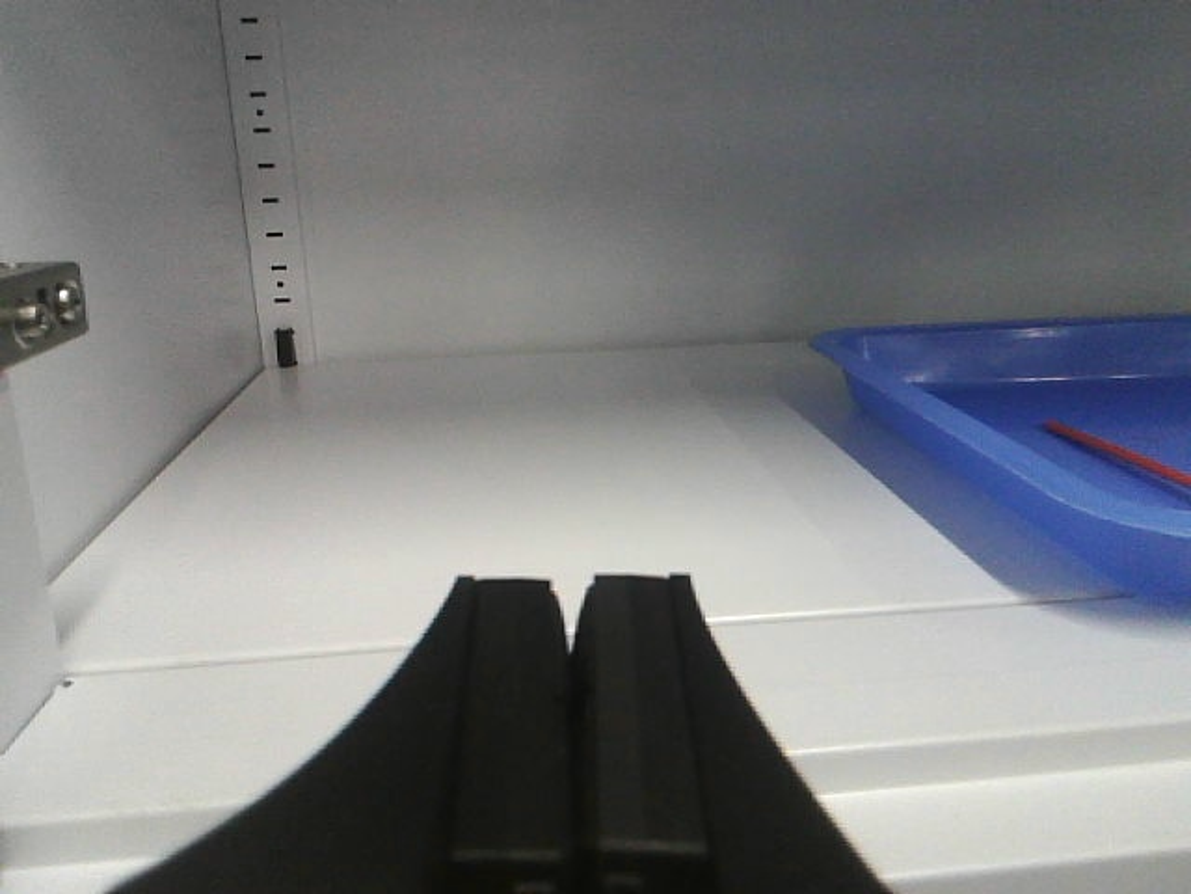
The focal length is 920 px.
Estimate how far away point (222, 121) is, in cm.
51.1
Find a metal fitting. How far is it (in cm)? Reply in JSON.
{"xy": [41, 313], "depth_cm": 18.6}
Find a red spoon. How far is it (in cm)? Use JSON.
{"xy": [1117, 453], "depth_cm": 35.0}
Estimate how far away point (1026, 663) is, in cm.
22.5
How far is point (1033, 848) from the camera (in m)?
0.179
